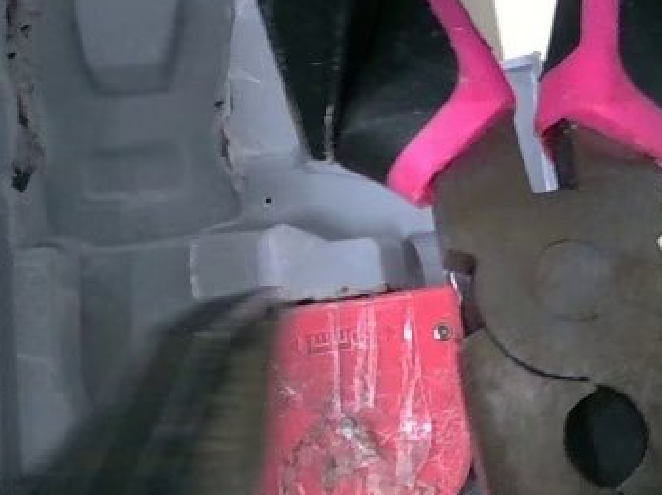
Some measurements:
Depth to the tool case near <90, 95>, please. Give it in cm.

It's roughly 20.0 centimeters from the lens.

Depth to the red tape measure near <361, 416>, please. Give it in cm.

Close to 18.1 centimeters.

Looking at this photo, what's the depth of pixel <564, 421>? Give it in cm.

It's roughly 7.7 centimeters from the lens.

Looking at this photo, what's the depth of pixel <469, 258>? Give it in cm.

About 8.4 centimeters from the camera.

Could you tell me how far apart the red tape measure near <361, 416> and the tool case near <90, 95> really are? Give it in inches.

About 4.2 inches, straight-line.

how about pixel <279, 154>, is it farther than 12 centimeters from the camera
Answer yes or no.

Yes.

